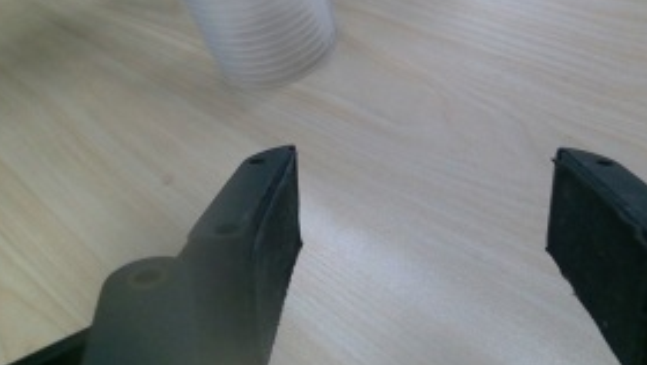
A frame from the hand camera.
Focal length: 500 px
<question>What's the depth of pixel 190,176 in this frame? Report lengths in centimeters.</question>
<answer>Approximately 23.9 cm</answer>
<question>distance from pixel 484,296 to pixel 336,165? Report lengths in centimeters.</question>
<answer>Approximately 8.5 cm</answer>
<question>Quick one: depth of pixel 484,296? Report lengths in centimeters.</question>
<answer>Approximately 16.8 cm</answer>
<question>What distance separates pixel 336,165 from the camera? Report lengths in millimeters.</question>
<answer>Approximately 220 mm</answer>
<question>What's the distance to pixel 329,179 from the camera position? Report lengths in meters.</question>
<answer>Approximately 0.216 m</answer>
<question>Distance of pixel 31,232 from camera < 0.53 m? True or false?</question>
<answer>True</answer>
